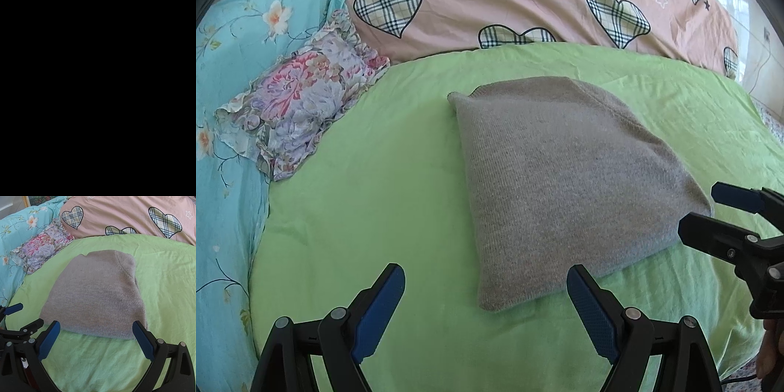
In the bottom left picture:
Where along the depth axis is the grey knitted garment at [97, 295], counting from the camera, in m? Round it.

0.19 m.

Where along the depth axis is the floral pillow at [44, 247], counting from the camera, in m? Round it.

0.49 m.

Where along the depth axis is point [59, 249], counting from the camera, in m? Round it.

0.59 m.

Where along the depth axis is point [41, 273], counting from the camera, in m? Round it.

0.44 m.

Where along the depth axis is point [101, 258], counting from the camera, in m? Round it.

0.30 m.

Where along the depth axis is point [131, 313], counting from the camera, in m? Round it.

0.16 m.

